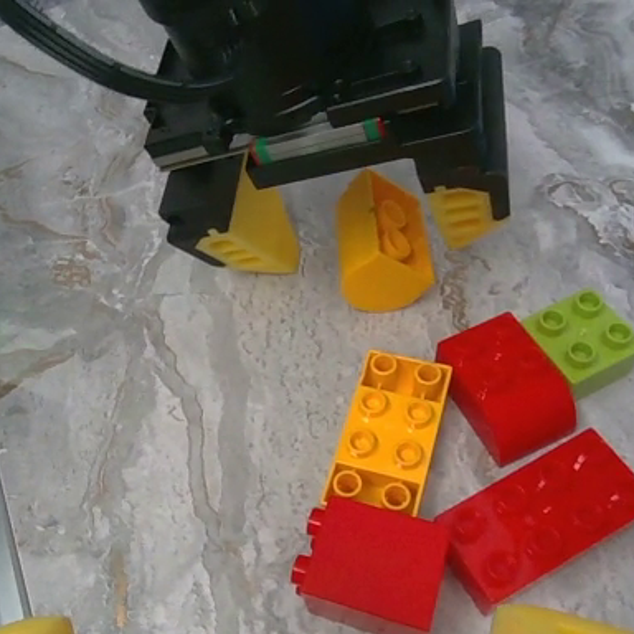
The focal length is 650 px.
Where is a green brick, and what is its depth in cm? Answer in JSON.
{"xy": [581, 334], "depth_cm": 23.3}
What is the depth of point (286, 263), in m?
0.278
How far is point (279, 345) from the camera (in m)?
0.270
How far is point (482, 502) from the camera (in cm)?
20.8
